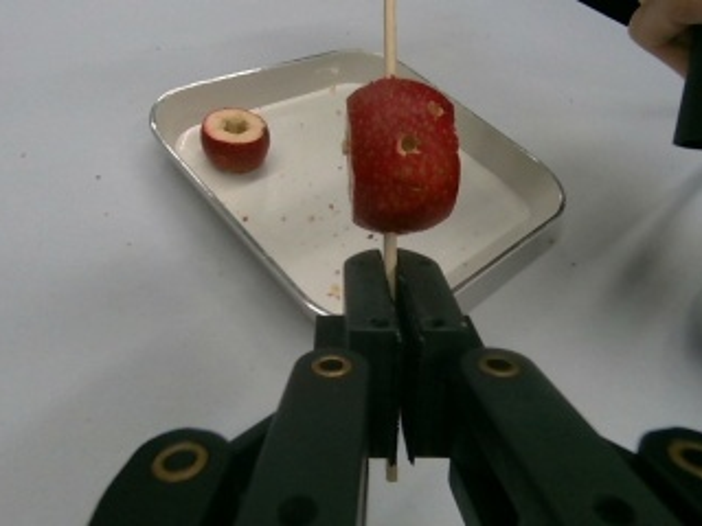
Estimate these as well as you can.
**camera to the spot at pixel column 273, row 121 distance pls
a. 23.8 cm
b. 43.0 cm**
a. 23.8 cm

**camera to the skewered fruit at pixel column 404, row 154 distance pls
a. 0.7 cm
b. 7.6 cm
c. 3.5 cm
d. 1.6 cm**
b. 7.6 cm

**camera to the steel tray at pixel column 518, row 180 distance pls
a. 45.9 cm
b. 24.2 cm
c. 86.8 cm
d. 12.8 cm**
b. 24.2 cm

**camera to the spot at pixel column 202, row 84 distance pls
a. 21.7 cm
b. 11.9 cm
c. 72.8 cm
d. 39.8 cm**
a. 21.7 cm

